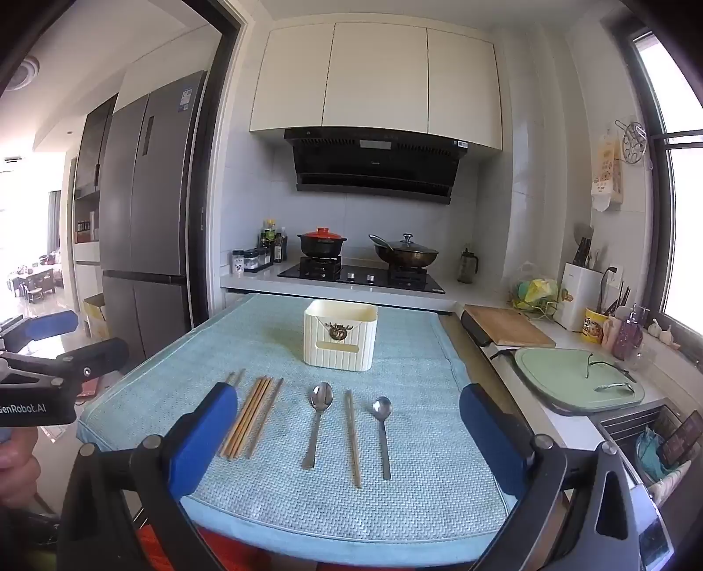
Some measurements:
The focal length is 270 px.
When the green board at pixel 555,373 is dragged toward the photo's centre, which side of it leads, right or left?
left

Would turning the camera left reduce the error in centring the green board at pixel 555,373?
no

